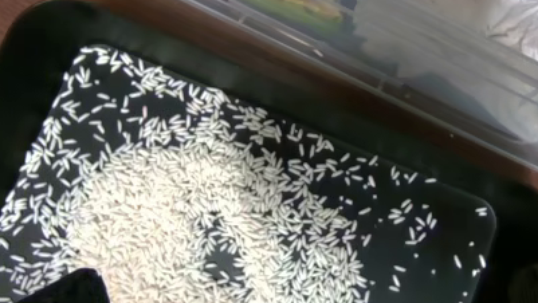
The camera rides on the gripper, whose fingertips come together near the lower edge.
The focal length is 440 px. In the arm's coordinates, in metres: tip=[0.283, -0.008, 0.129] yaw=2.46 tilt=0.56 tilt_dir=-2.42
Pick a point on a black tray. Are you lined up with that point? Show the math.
Black tray: pixel (63, 26)
Where the gripper would land: (275, 225)
Error right in the picture ≈ -0.106 m
Error up in the picture ≈ 0.097 m
Picture right, in the arm's axes = (cos(yaw), sin(yaw)) = (cos(2.46), sin(2.46)) = (-0.777, 0.630)
Picture up, in the arm's axes = (-sin(yaw), cos(yaw)) = (-0.630, -0.777)
Move = error right × picture right + error up × picture up = -0.106 × (-0.777, 0.630) + 0.097 × (-0.630, -0.777) = (0.021, -0.142) m
Goal = tip + move = (0.283, -0.008) + (0.021, -0.142) = (0.304, -0.150) m
Length of the move = √(0.021² + (-0.142)²) = 0.144 m
Lined up (within 0.02 m)? 0.144 ≥ 0.02, so no
